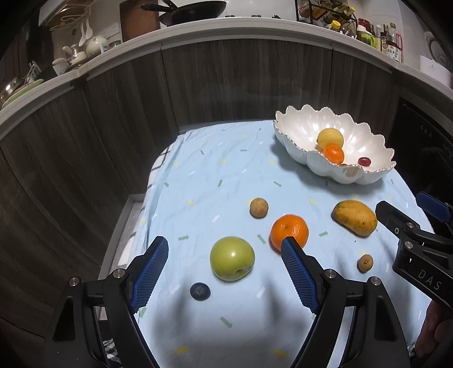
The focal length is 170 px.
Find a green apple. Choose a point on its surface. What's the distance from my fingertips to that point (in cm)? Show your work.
Where the fingertips would meet: at (223, 237), depth ≈ 13.1 cm
Green apple: at (232, 258), depth ≈ 15.9 cm
Ahead = object depth - fingertip depth = 15.9 - 13.1 = 2.8 cm
Right of the fingertips ≈ 0.8 cm
Down from the fingertips ≈ 2.8 cm
Straight-line distance = √(ahead² + right² + down²) = √(2.8² + 0.8² + 2.8²) = 4.0 cm
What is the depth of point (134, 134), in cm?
62.7
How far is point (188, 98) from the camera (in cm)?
54.0
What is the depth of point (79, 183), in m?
0.504
